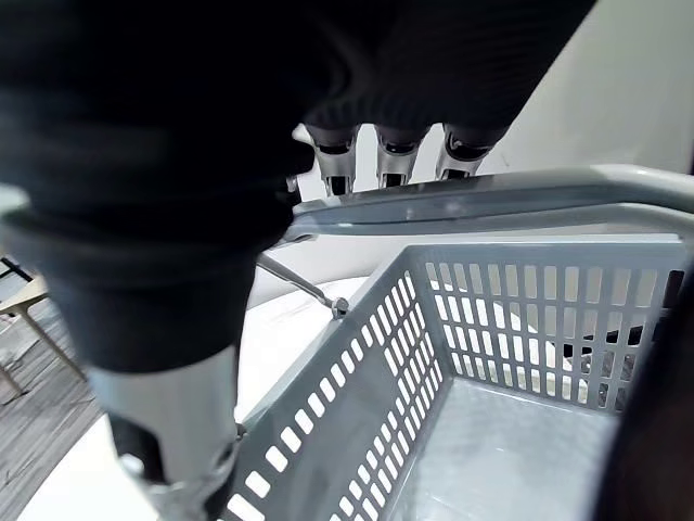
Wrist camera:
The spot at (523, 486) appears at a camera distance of 11.4 in.
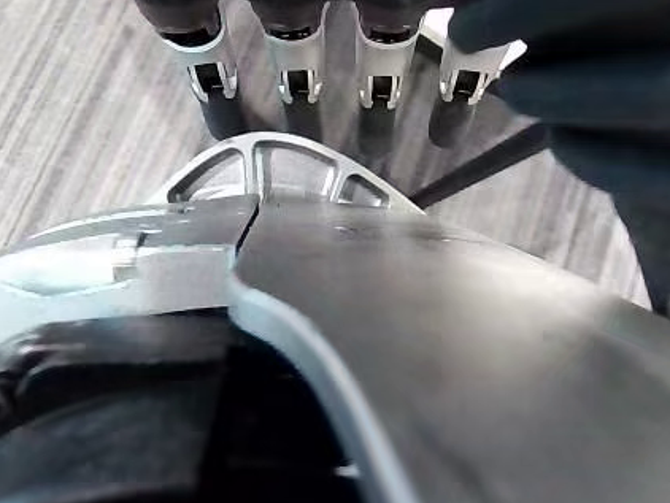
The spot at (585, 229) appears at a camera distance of 27.1 in.
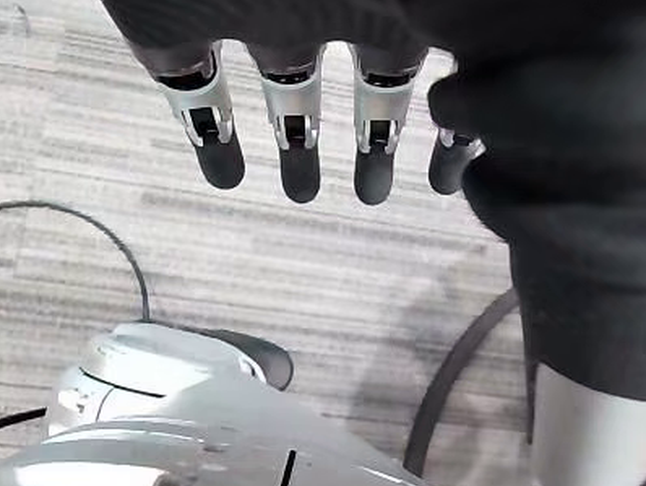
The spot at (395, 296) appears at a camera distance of 22.9 in.
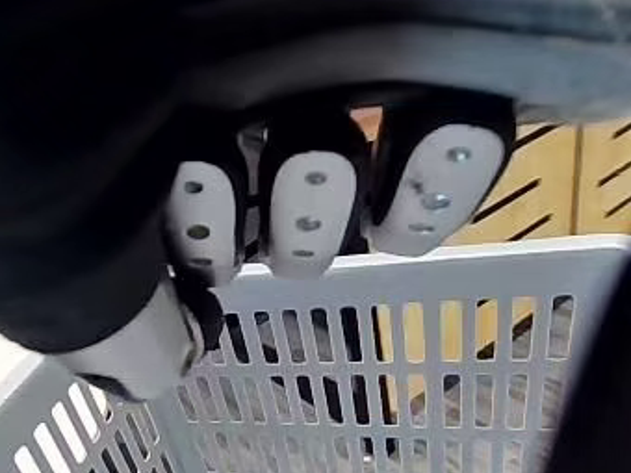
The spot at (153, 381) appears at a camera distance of 3.8 in.
